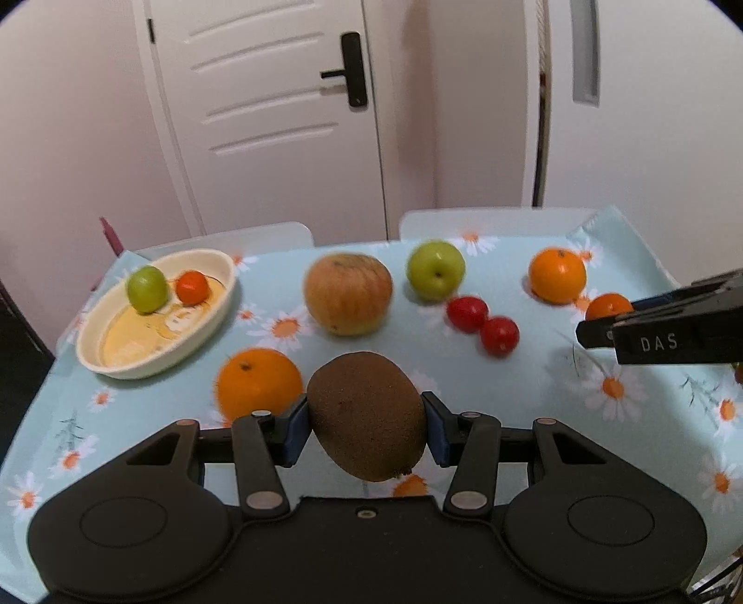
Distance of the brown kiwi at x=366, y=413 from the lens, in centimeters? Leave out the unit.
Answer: 12.2
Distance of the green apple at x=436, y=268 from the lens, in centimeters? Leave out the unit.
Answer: 29.0
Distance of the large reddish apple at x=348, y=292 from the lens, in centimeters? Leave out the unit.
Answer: 25.2
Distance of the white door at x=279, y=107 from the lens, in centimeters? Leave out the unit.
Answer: 100.9
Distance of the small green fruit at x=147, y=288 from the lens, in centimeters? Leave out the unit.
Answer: 32.6
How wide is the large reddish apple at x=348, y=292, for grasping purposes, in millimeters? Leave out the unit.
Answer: 69
